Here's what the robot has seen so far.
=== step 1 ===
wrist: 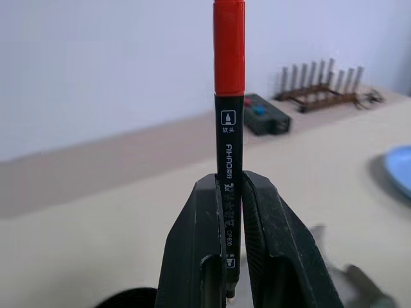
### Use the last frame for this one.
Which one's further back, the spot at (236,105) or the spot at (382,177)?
The spot at (382,177).

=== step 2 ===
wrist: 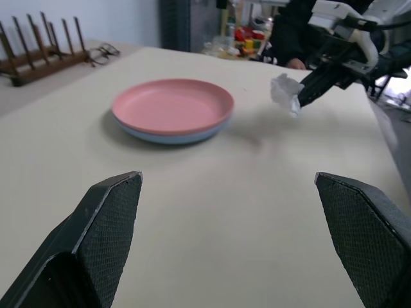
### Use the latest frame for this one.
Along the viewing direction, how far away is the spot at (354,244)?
3.0 inches.

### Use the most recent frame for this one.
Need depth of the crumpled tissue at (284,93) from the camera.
13.2 inches.

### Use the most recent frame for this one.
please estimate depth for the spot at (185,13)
40.7 inches.

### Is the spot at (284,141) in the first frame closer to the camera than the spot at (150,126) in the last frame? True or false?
False.

